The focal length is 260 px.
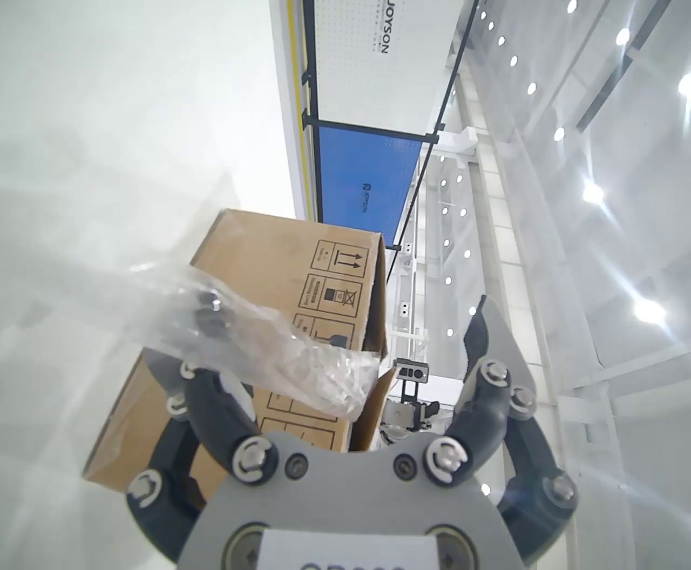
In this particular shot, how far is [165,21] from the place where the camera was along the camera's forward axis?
15.0cm

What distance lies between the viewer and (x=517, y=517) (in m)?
0.06

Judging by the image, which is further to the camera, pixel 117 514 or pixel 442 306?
pixel 442 306

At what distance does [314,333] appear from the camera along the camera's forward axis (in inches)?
7.82

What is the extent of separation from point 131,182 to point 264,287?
112 millimetres

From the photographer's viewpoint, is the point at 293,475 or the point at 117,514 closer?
the point at 293,475

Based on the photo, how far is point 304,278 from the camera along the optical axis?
0.22 metres

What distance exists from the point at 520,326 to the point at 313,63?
7.17m

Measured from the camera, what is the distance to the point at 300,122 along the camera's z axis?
213.7cm

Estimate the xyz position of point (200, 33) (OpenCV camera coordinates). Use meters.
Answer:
(-0.117, -0.192, 0.181)

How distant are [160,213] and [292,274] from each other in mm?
107

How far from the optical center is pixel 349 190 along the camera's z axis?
9.143ft

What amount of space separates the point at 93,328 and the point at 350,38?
2.34 m

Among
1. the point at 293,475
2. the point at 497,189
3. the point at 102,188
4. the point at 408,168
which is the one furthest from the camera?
the point at 497,189

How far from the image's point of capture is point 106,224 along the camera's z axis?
145 mm

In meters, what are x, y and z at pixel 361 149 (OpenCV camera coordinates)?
(0.090, -1.267, 2.377)

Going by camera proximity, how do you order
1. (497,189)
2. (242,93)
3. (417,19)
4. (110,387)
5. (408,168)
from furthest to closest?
(497,189) → (408,168) → (417,19) → (242,93) → (110,387)

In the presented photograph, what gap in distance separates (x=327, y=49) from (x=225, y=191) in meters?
2.21

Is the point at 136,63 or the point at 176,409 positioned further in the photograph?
the point at 136,63

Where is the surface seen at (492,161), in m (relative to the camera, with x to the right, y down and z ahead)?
(4.183, -3.734, 7.588)

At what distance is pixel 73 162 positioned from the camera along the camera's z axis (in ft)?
0.40

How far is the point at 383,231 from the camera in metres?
3.21
